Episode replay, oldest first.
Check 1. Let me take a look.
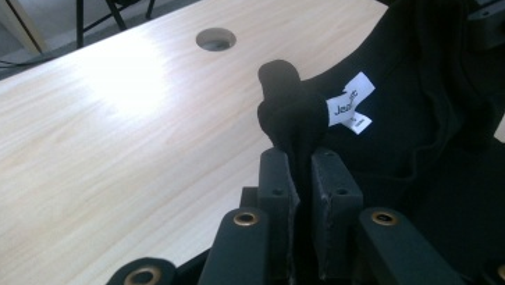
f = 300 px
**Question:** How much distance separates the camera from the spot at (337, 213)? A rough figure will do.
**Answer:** 3 inches.

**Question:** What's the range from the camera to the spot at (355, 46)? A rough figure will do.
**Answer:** 15 inches.

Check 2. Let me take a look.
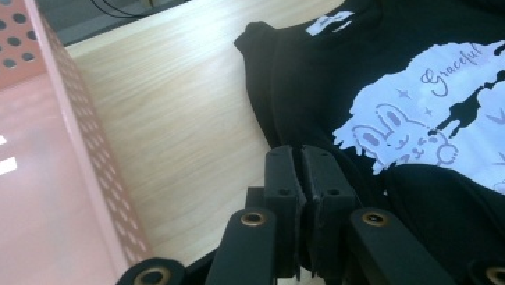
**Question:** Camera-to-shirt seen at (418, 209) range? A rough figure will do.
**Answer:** 8 inches.

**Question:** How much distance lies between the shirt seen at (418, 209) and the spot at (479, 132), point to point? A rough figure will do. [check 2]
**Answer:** 4 inches.

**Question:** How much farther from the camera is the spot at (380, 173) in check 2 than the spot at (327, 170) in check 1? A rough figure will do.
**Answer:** 5 inches.

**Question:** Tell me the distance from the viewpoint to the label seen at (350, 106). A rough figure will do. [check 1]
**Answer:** 7 inches.

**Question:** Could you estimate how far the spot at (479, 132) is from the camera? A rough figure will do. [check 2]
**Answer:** 9 inches.

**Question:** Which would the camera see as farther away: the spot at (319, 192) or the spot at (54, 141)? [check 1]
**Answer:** The spot at (54, 141).

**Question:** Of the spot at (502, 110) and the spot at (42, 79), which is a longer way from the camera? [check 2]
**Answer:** The spot at (42, 79).

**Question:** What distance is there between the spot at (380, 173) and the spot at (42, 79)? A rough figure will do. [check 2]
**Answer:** 12 inches.

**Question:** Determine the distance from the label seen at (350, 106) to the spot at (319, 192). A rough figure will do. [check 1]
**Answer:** 4 inches.

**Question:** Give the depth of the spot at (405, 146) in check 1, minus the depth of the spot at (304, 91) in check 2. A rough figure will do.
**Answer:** -3 inches.

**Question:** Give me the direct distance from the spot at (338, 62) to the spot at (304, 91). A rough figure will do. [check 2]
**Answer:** 2 inches.

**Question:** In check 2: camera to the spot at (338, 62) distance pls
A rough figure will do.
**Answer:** 11 inches.

